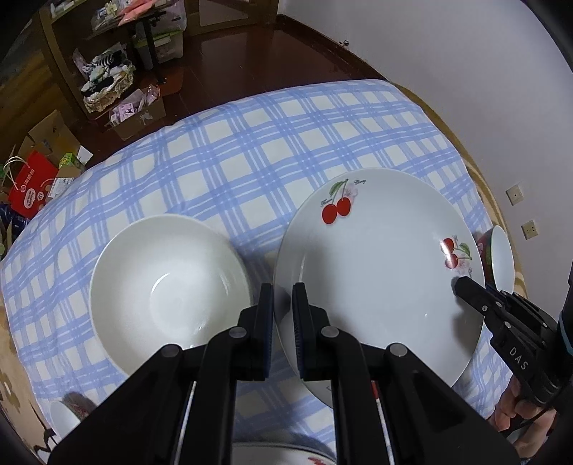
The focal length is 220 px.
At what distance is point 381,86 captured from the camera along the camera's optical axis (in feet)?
1.061

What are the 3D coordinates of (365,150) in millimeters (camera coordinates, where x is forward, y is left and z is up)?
(256, -104, 105)

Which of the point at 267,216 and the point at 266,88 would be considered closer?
the point at 267,216

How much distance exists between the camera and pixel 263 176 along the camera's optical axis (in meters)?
0.230

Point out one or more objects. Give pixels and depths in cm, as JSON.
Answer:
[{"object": "cherry plate", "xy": [380, 272], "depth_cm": 16.0}, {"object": "checked cloth", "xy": [251, 150], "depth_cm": 23.6}]

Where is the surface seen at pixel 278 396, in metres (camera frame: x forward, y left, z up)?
(0.166, 0.005, -0.154)

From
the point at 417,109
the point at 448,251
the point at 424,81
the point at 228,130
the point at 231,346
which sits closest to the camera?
the point at 231,346

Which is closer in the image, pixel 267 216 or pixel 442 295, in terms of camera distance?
pixel 442 295

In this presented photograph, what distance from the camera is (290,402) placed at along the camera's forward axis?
166mm

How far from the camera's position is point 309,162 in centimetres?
24.1

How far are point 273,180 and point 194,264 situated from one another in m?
0.117

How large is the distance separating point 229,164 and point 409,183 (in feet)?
0.596

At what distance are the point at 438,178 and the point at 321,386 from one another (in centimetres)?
31.6

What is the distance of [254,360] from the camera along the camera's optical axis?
0.068 meters

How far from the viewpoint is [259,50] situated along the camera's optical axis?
3.492 ft

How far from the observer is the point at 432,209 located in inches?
6.46

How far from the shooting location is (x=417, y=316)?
0.492ft

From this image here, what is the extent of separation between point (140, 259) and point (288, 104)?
0.254 m
